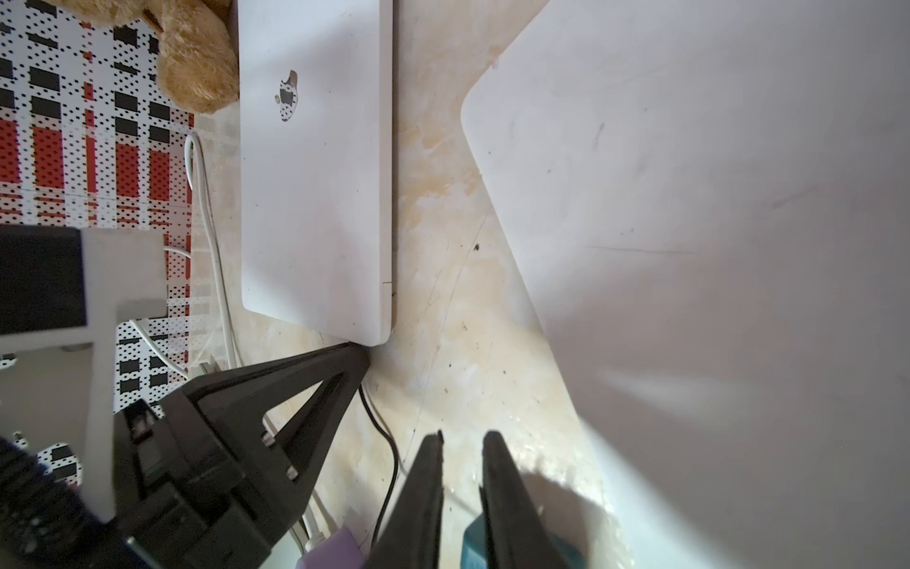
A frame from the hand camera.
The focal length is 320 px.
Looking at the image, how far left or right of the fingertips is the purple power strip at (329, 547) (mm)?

left 85 mm

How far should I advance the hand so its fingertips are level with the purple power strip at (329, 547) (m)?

about 0.050 m

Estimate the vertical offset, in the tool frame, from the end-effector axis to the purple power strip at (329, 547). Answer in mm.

down 151 mm

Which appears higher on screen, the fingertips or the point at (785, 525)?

the fingertips

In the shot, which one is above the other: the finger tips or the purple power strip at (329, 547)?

the finger tips

